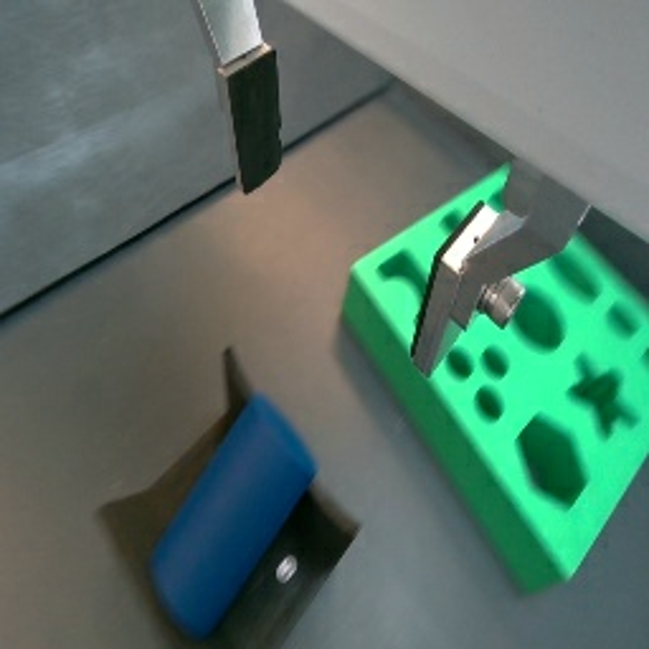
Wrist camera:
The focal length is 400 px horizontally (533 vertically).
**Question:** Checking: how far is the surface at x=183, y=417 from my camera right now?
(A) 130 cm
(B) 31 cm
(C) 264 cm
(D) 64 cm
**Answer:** B

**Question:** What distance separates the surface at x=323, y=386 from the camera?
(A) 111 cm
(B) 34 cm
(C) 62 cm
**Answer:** B

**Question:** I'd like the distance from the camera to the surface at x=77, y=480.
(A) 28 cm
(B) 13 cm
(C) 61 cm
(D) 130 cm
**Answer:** A

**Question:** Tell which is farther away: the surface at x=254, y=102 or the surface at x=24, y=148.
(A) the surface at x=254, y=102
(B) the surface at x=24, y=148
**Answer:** B

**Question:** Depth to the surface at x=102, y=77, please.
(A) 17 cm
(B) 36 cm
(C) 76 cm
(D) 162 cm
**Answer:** B

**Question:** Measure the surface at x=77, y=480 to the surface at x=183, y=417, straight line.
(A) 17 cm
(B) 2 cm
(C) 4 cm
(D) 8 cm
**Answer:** D

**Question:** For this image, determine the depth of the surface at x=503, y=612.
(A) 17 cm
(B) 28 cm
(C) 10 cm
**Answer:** B

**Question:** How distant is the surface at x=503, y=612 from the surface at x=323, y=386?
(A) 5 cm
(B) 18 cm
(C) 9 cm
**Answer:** B

